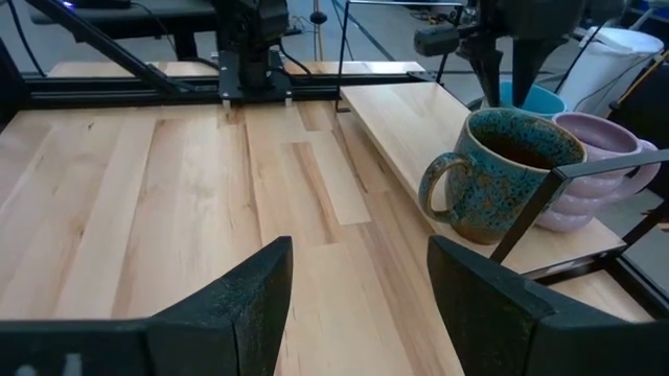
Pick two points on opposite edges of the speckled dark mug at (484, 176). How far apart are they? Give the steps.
True size ≈ 14.2 cm
Edges: (438, 221), (546, 119)
Size in the image = sqrt((546 - 438)^2 + (221 - 119)^2) = 149 px
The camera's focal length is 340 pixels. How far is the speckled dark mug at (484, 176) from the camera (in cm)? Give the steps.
Distance from the camera = focal length * true size / size in the image = 340 * 14.2 / 149 = 32.4 cm
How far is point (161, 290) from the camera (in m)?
0.323
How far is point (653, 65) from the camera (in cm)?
191.4
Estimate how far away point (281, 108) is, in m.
0.604
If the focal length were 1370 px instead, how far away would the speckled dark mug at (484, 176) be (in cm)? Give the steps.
Distance from the camera = focal length * true size / size in the image = 1370 * 14.2 / 149 = 130.6 cm
